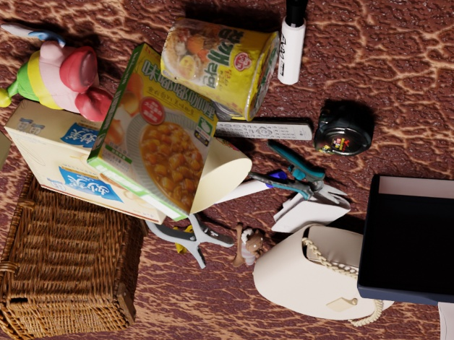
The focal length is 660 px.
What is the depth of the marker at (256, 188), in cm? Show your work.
Edge pixels: (215, 202), (287, 175)
True size across the line of sight ≈ 11.4 cm
Apparent size = √((287 − 215)² + (202 − 175)²) = 77 px
Depth = focal length × true size / apparent size = 660 × 11.4 / 77 = 97.7 cm
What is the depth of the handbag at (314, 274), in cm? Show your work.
Edge pixels: (253, 272), (392, 302)
True size across the line of sight ≈ 23.2 cm
Apparent size = √((392 − 253)² + (302 − 272)²) = 142 px
Depth = focal length × true size / apparent size = 660 × 23.2 / 142 = 107.8 cm
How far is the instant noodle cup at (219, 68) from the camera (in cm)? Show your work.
Edge pixels: (161, 54), (273, 71)
True size across the line of sight ≈ 12.3 cm
Apparent size = √((273 − 161)² + (71 − 54)²) = 113 px
Depth = focal length × true size / apparent size = 660 × 12.3 / 113 = 71.8 cm
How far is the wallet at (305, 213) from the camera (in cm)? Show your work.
Edge pixels: (271, 227), (350, 208)
True size across the line of sight ≈ 12.4 cm
Apparent size = √((350 − 271)² + (227 − 208)²) = 81 px
Depth = focal length × true size / apparent size = 660 × 12.4 / 81 = 101.0 cm
